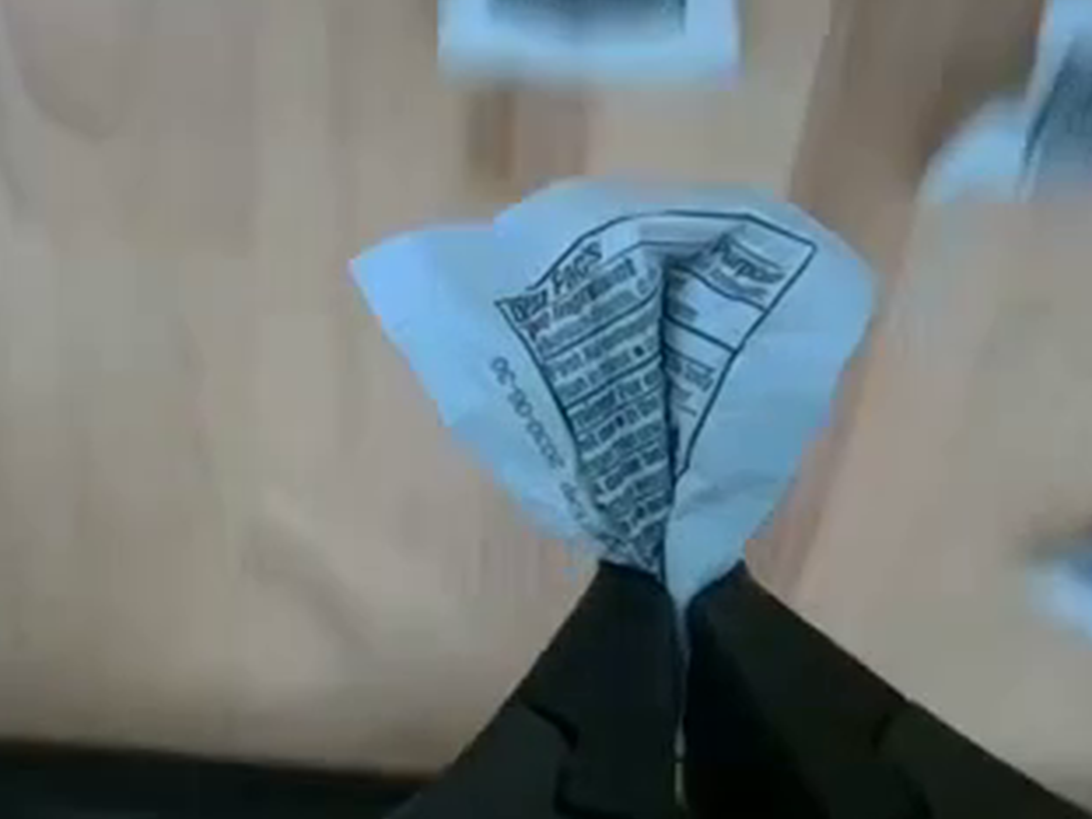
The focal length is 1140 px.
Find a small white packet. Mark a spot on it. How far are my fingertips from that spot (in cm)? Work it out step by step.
Where the fingertips would meet: at (664, 597), depth ≈ 11.0 cm
Small white packet: at (624, 327), depth ≈ 10.0 cm
Ahead = object depth - fingertip depth = 10.0 - 11.0 = -1.0 cm
Right of the fingertips ≈ -0.4 cm
Down from the fingertips ≈ -2.5 cm
Distance = sqrt(ahead^2 + right^2 + down^2) = sqrt((-1.0)^2 + (-0.4)^2 + (-2.5)^2) = 2.7 cm
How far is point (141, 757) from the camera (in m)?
0.265
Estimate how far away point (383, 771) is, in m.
0.269
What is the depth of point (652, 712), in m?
0.073
